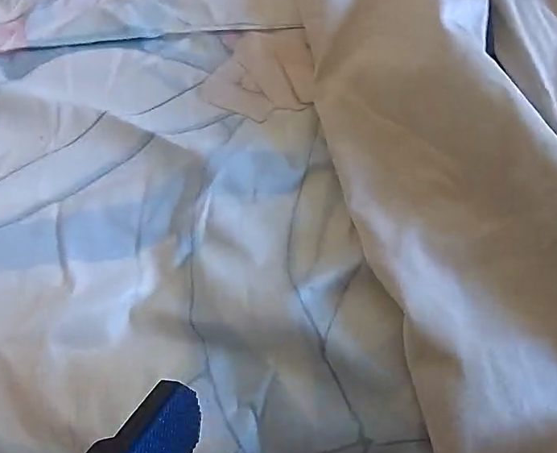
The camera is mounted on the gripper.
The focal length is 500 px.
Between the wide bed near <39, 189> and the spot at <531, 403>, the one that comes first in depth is the spot at <531, 403>.
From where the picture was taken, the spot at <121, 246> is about 8.9 inches away.
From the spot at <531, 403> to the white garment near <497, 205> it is 3.6 inches.
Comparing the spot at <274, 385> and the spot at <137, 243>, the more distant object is the spot at <137, 243>.
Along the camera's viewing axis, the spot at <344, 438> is 7.1 inches out.
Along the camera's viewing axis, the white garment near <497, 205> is 8.4 inches out.
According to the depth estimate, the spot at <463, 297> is 7.8 inches from the camera.
